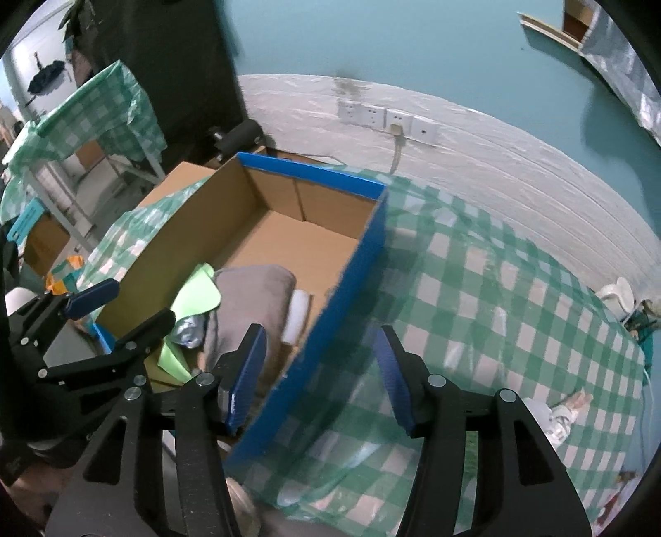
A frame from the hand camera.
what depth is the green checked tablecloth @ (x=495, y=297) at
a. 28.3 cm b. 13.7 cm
a. 28.3 cm
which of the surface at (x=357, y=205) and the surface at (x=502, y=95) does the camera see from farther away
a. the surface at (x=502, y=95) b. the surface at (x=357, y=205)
a. the surface at (x=502, y=95)
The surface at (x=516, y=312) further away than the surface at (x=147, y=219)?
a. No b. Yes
a. No
